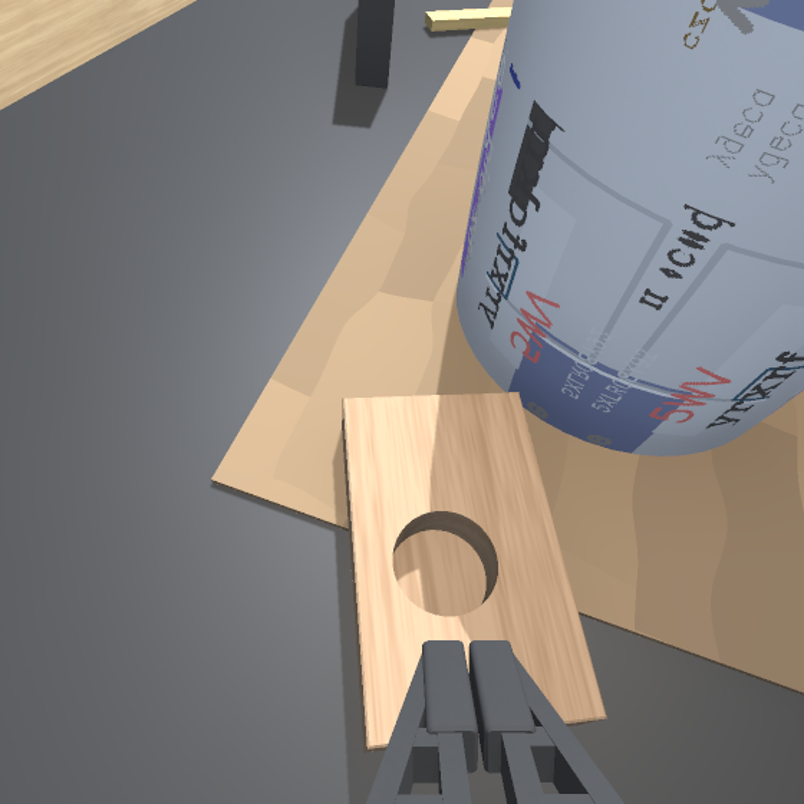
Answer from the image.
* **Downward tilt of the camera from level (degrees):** 56
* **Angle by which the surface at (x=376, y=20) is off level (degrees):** 90
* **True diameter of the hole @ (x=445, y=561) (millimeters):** 27
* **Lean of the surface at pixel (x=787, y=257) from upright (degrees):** 1
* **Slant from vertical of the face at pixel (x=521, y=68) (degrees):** 0
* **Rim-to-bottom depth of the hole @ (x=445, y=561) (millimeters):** 14
